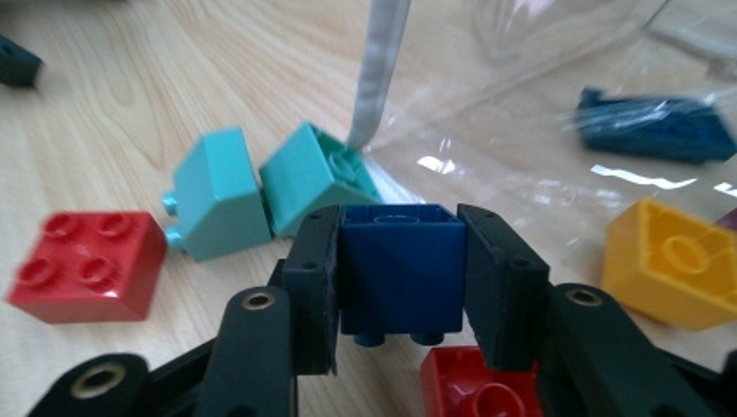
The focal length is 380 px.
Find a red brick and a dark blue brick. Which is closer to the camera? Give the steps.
Red brick: at (86, 264), depth: about 11.2 cm
Dark blue brick: at (400, 278), depth: about 8.8 cm
Comparison: 8.8 < 11.2
Answer: dark blue brick
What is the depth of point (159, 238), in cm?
13.4
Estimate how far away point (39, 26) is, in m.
0.22
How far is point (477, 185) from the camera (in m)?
0.17
